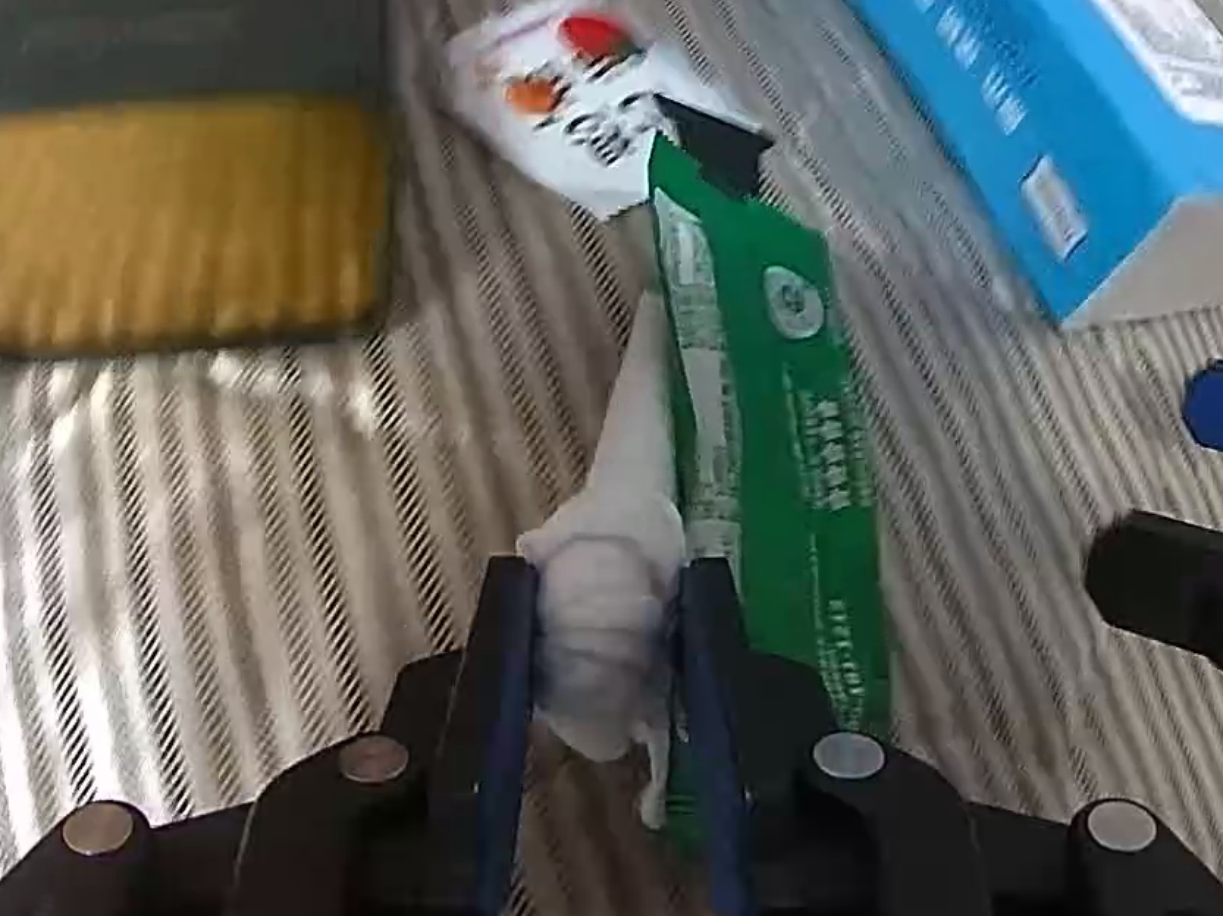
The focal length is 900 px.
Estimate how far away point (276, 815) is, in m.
0.07
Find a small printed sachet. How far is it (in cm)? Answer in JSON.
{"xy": [561, 84], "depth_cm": 20.1}
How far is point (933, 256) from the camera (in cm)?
20.9
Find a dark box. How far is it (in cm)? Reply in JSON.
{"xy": [165, 69], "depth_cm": 10.4}
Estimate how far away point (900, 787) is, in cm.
7.2
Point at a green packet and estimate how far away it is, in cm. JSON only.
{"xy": [767, 424], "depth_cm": 15.4}
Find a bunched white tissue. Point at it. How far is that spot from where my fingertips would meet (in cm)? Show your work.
Where the fingertips would meet: pixel (601, 590), depth ≈ 13.1 cm
Bunched white tissue: pixel (612, 601), depth ≈ 11.2 cm
Ahead = object depth - fingertip depth = 11.2 - 13.1 = -1.9 cm
Right of the fingertips ≈ 0.1 cm
Down from the fingertips ≈ -0.3 cm
Total distance = sqrt(ahead^2 + right^2 + down^2) = sqrt((-1.9)^2 + 0.1^2 + (-0.3)^2) = 1.9 cm
